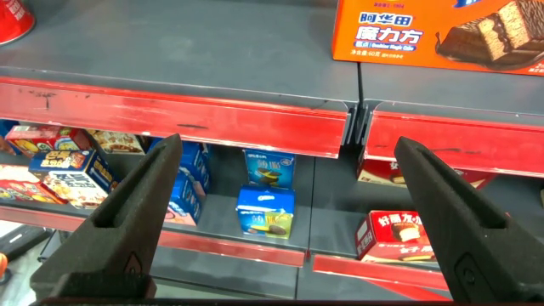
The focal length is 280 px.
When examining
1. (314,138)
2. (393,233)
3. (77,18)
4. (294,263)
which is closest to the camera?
(314,138)

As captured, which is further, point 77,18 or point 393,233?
point 393,233

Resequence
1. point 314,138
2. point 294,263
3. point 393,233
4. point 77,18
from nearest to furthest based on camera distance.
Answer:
point 314,138 → point 77,18 → point 393,233 → point 294,263

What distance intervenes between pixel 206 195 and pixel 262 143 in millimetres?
385

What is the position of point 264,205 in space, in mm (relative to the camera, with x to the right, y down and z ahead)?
(-7, 85, 463)

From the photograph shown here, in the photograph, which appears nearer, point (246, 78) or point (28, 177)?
point (246, 78)

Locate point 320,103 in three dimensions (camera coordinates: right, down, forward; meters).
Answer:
(0.040, -0.039, 0.219)

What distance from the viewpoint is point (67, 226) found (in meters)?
0.61

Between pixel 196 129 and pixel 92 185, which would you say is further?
pixel 92 185

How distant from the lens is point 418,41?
21.8cm

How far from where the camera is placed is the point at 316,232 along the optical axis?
55.9cm

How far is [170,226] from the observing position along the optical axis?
56.4cm

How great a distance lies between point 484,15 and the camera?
19.6 cm

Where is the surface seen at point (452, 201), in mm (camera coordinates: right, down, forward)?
(55, 15, 84)

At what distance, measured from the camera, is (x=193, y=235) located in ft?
1.84

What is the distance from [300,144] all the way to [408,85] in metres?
0.10

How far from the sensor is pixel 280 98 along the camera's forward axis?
0.22 meters

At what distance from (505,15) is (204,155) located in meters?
0.49

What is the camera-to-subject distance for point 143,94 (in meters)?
0.23

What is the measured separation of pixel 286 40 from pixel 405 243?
1.210 ft

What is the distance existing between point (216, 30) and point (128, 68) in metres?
0.09

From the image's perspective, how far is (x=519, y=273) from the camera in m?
0.06
